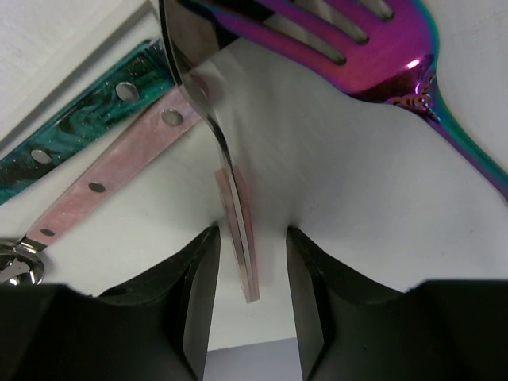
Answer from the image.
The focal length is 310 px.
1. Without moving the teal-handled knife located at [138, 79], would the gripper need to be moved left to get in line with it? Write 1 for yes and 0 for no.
1
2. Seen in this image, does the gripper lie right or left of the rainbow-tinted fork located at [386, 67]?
Left.
